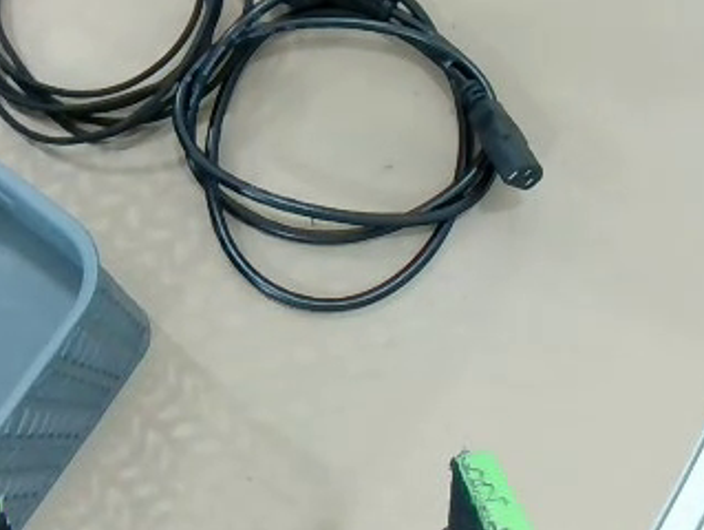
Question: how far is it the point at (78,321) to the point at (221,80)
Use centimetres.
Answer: Around 18.5 centimetres, point to point.

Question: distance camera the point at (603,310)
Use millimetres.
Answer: Roughly 385 millimetres.

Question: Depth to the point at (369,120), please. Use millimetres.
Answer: I'd say 405 millimetres.

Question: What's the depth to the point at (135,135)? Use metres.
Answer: The point at (135,135) sits about 0.404 metres away.

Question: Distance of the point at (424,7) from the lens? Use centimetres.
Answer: That's 42.0 centimetres.

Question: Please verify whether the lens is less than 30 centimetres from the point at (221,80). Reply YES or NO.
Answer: NO.

